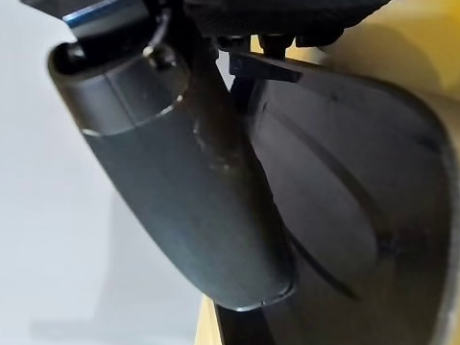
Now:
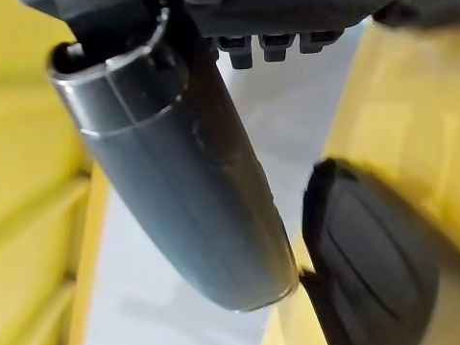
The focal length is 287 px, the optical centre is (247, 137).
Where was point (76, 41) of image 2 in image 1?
on the gripper
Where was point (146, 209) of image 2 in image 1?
on the gripper
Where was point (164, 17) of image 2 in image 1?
on the gripper
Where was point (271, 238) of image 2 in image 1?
on the gripper
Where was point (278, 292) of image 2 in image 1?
on the gripper
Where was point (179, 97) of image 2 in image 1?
on the gripper
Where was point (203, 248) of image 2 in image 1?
moved
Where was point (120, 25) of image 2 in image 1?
on the gripper
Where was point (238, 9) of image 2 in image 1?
on the gripper
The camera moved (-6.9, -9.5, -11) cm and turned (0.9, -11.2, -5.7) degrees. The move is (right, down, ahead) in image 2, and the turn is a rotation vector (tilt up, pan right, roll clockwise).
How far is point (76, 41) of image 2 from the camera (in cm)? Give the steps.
Same point in image 1: it moves with the camera, so can't triangulate
Estimated depth: about 5.9 cm
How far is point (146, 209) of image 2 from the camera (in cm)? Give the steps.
Same point in image 1: it moves with the camera, so can't triangulate
Estimated depth: about 6.8 cm
